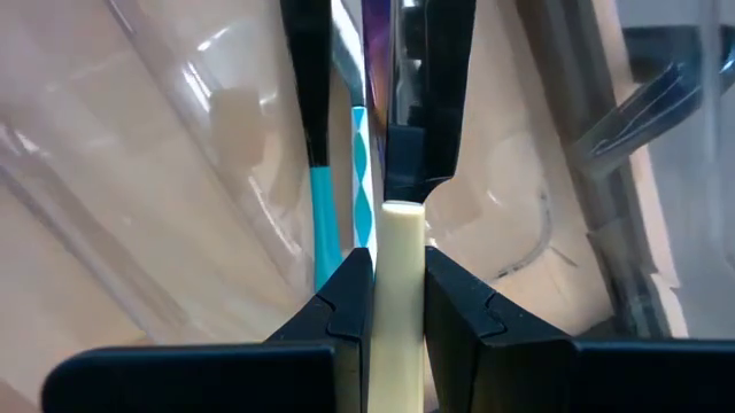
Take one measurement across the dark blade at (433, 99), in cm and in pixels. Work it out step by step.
Physical size ≈ 2.0 cm
Edge pixels: (390, 98), (463, 101)
Apparent size = √((463 - 390)² + (101 - 98)²) = 73 px
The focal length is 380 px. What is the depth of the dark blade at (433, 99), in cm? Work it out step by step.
Distance from the camera = focal length · physical size / apparent size = 380 · 2.0 / 73 = 10.4 cm
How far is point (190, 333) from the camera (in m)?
0.200
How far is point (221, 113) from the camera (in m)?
0.164
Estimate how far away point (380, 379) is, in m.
0.091
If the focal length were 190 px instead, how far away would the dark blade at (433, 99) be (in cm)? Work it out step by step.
Distance from the camera = focal length · physical size / apparent size = 190 · 2.0 / 73 = 5.2 cm
